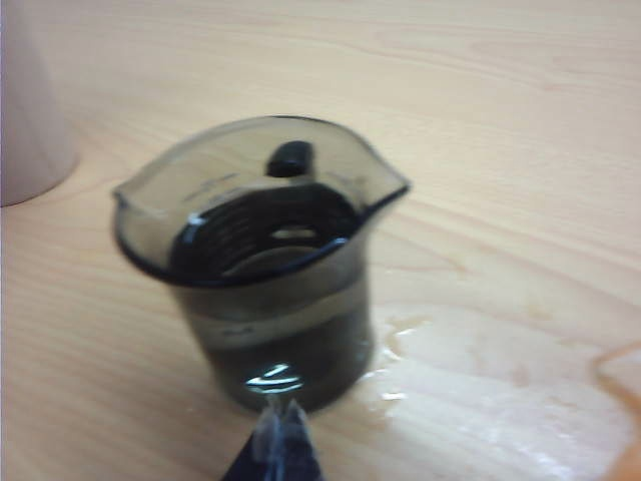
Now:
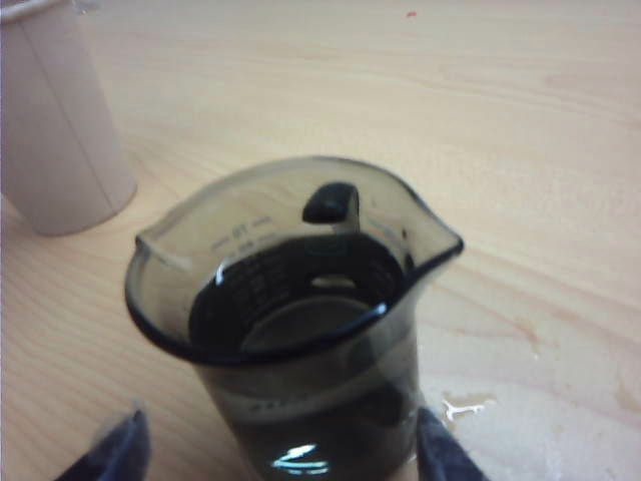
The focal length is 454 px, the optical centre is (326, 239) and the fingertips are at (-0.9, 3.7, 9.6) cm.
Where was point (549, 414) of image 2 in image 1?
[475, 327]
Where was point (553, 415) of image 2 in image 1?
[478, 327]
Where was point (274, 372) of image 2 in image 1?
[253, 293]
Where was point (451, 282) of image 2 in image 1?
[393, 228]
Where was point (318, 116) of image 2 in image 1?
[262, 81]
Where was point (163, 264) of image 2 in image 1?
[141, 214]
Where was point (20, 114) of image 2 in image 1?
out of view
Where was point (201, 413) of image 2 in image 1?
[172, 355]
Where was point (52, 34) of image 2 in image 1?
out of view
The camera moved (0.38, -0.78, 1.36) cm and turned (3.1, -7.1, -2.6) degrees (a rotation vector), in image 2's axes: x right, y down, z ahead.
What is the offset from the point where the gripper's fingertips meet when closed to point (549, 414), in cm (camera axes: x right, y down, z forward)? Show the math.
Same point in image 1: (475, 327)
Lens distortion: small
Without the rotation = (475, 327) rotated by (-3.1, 7.1, 2.6) degrees = (538, 366)
Parallax in y = 366 - 414 = -48 px
Pixels from centre = 366 - 239 = 127 px
Depth = (focal length · move down - pixels from centre · move ahead) / parallax = (454 · (-0.78) - 127 · 1.36) / (-48) = (-354.12 - 172.72) / (-48) = -526.84 / (-48) = 11.0 cm
Right of the camera = (x - centre x) · depth / focal length = (549 - 326) · 11.0 / 454 = 5.4 cm
Down from the camera = (y - centre y) · depth / focal length = (414 - 239) · 11.0 / 454 = 4.2 cm
Offset = (right, down, depth) - fingertips = (5.4, 4.2, 11.0) - (-0.9, 3.7, 9.6) = (6.3, 0.5, 1.4) cm
Between the fingers? no
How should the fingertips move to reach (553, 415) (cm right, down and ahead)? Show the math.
Same point in image 1: (478, 327)
Lens distortion: small
Without the rotation = (478, 327) rotated by (-3.1, 7.1, 2.6) degrees = (541, 367)
Parallax in y = 367 - 415 = -48 px
Pixels from centre = 367 - 239 = 128 px
Depth = (focal length · move down - pixels from centre · move ahead) / parallax = (454 · (-0.78) - 128 · 1.36) / (-48) = (-354.12 - 174.08) / (-48) = -528.2 / (-48) = 11.0 cm
Right of the camera = (x - centre x) · depth / focal length = (553 - 326) · 11.0 / 454 = 5.5 cm
Down from the camera = (y - centre y) · depth / focal length = (415 - 239) · 11.0 / 454 = 4.3 cm
Offset = (right, down, depth) - fingertips = (5.5, 4.3, 11.0) - (-0.9, 3.7, 9.6) = (6.4, 0.6, 1.4) cm
Between the fingers? no
